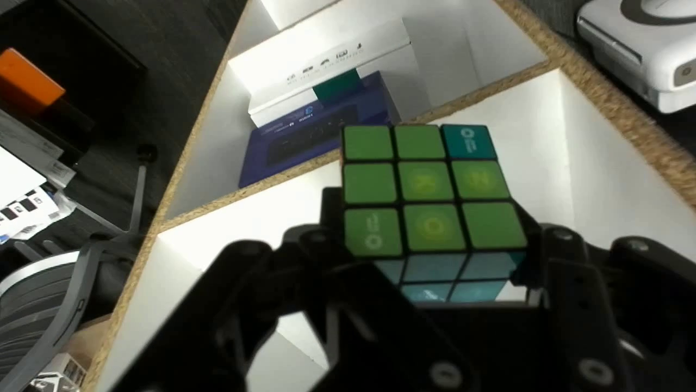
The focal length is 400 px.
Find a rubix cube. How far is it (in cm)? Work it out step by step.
Pixel: (433, 226)
Edge pixels: (343, 214), (517, 212)
Apparent size = sqrt((517 - 343)^2 + (214 - 212)^2) = 174 px
Real size ≈ 6.1 cm
Depth = focal length * real size / apparent size = 400 * 6.1 / 174 = 14.0 cm
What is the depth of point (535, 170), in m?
0.247
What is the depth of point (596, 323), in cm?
8.1
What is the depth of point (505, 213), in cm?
14.1
